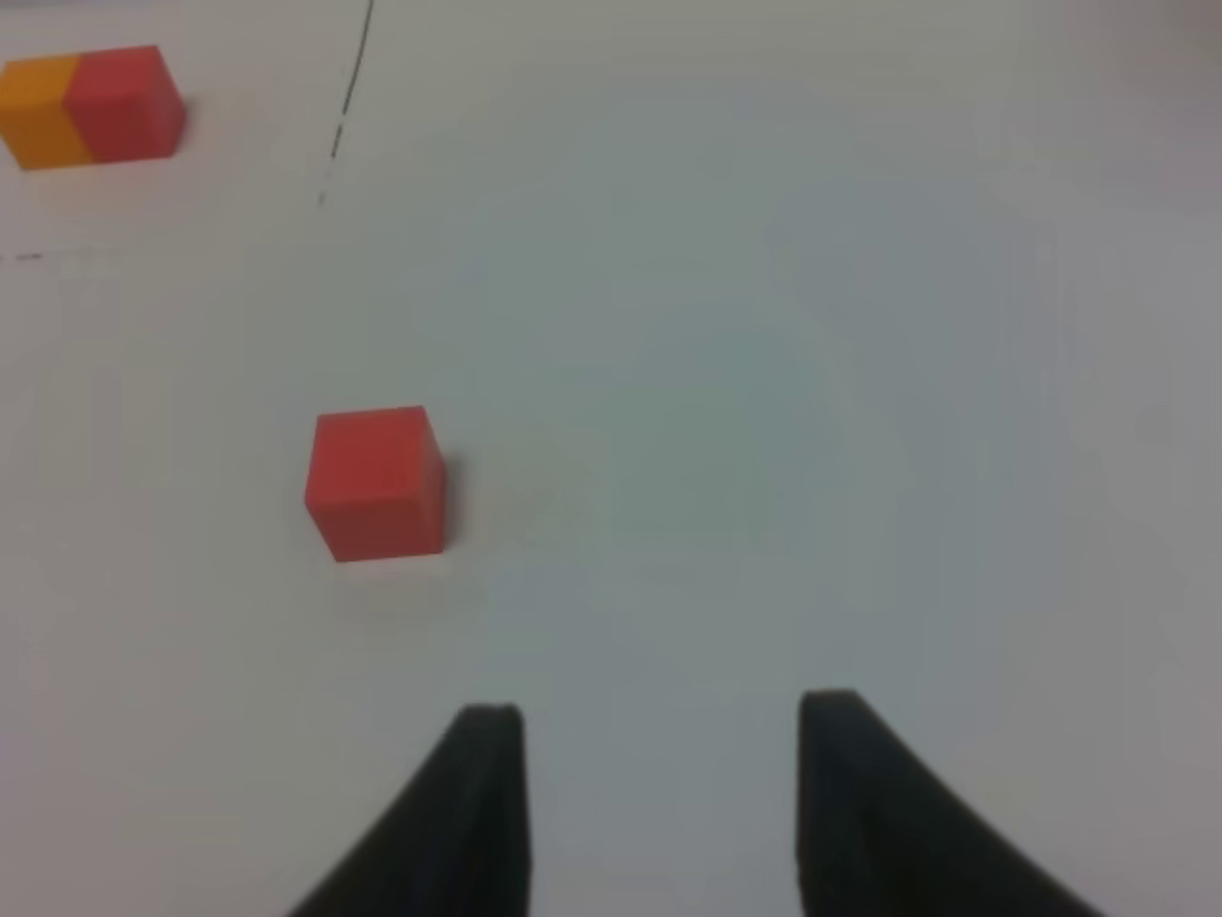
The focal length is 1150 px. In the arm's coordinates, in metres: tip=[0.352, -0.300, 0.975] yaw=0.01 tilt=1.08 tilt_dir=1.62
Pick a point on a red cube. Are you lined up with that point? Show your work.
Red cube: pixel (375, 488)
Spot straight below the gripper: below the image
Offset right in the image ≈ -0.093 m
Offset up in the image ≈ 0.182 m
Image right, in the arm's axes = (cos(yaw), sin(yaw)) = (cos(0.01), sin(0.01)) = (1.000, 0.010)
Image up, in the arm's axes = (-sin(yaw), cos(yaw)) = (-0.010, 1.000)
Move = offset right * image right + offset up * image up = -0.093 * (1.000, 0.010) + 0.182 * (-0.010, 1.000) = (-0.095, 0.181) m
Goal = tip + move = (0.352, -0.300) + (-0.095, 0.181) = (0.257, -0.119) m
Length of the move = sqrt((-0.095)^2 + 0.181^2) = 0.204 m
Lined up (within 0.02 m)? 0.204 >= 0.02, so no
